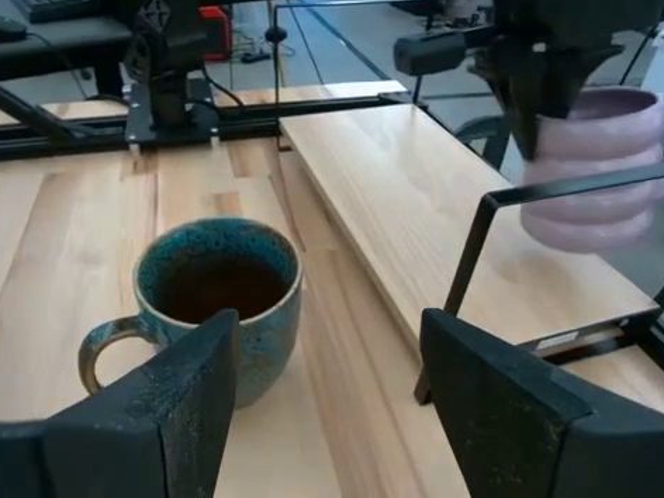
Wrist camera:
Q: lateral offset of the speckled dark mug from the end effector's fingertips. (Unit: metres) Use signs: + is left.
+0.051
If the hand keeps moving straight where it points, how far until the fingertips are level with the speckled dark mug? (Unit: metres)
0.202
